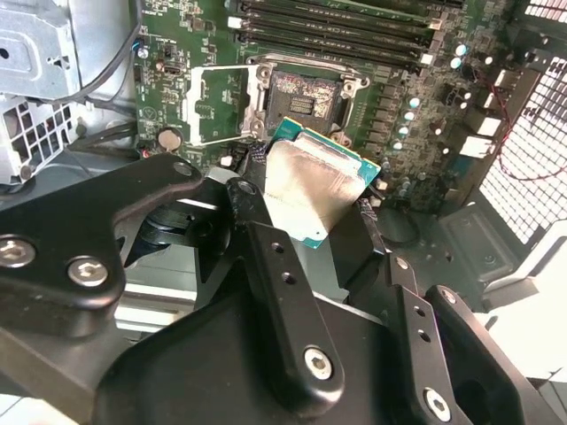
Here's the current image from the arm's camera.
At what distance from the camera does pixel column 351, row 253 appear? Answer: Roughly 5.3 inches.
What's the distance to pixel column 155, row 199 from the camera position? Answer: It's about 3.5 inches away.
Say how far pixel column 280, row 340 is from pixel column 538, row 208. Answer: Around 9.9 inches, point to point.
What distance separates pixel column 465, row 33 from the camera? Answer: About 10.5 inches.
